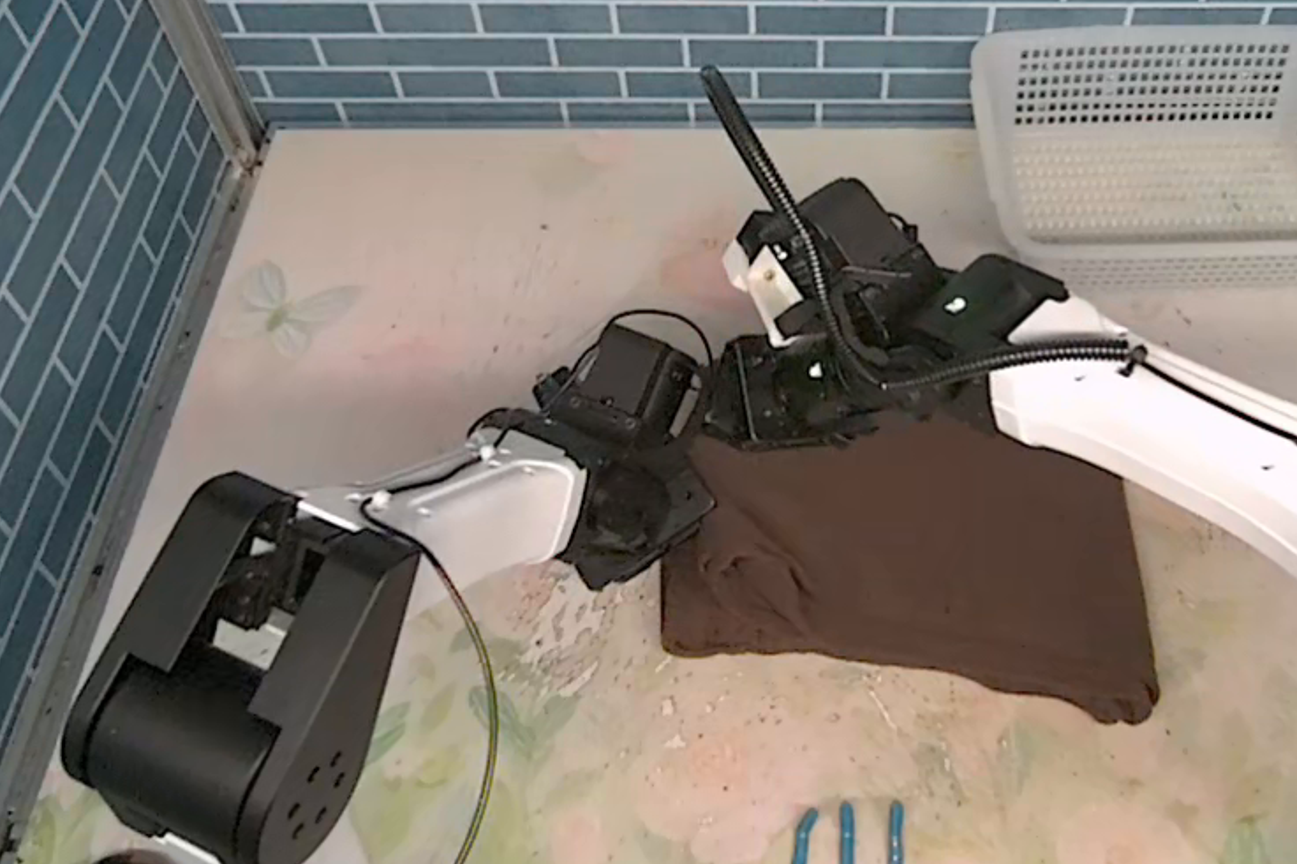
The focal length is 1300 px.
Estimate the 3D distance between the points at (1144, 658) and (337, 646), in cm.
58.7
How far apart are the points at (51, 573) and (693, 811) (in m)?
0.524
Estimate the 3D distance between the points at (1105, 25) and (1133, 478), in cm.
68.6
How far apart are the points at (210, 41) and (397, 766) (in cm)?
66.4
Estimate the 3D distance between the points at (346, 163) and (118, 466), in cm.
33.3
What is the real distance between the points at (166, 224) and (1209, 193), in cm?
93.7
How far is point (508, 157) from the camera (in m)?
1.224
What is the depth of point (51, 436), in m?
0.970
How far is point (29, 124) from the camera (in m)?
0.939
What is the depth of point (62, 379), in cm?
98.5
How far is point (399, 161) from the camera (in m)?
1.224
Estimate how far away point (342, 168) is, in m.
1.224
